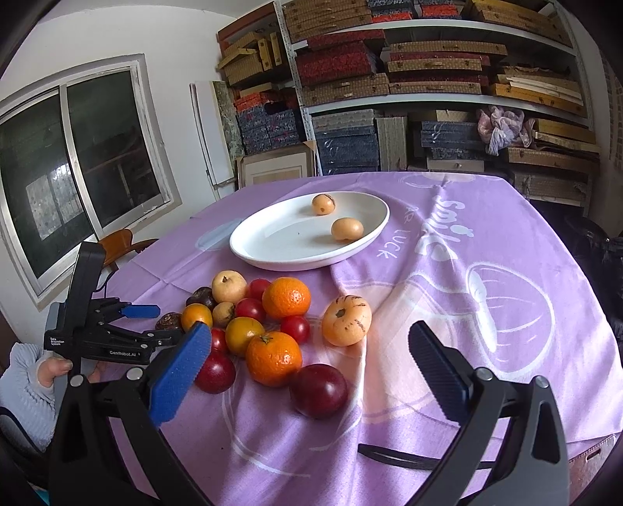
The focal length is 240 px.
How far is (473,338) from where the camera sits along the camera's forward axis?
16.7cm

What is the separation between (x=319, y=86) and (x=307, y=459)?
1.57m

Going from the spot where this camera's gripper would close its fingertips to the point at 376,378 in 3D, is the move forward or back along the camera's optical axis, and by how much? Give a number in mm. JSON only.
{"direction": "forward", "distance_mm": 33}

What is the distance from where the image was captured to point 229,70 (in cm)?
136.2

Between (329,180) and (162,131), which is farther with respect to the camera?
(162,131)

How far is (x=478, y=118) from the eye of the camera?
3.011ft

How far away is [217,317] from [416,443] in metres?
0.22

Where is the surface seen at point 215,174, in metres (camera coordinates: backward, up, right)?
(-1.594, 0.603, -0.686)

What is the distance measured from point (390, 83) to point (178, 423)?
151.9 centimetres

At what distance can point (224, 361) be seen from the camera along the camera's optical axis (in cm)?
17.7

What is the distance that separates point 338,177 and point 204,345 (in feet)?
2.34

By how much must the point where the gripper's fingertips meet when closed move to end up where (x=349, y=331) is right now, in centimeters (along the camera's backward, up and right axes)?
(-5.3, -2.4, 3.2)

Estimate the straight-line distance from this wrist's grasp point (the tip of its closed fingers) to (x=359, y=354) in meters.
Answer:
0.08

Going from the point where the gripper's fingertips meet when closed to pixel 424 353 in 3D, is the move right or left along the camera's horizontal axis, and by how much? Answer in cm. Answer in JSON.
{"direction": "right", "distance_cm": 4.8}

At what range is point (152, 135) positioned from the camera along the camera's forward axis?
1170mm

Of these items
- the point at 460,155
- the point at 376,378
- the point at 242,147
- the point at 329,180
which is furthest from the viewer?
the point at 242,147

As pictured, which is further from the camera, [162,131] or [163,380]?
[162,131]

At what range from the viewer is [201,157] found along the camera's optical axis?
1.47 meters

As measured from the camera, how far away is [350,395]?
14.6 centimetres

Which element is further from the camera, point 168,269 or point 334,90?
point 334,90

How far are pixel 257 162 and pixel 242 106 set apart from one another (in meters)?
0.53

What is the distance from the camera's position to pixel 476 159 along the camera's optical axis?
39.52 inches

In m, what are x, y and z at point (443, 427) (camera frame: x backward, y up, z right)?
(-0.114, -0.118, 0.094)

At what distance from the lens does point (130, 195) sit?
1183 millimetres

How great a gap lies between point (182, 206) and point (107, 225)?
53.7 centimetres

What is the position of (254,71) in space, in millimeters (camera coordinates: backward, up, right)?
(-1318, 1339, -396)

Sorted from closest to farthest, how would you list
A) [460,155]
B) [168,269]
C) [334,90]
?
1. [168,269]
2. [460,155]
3. [334,90]
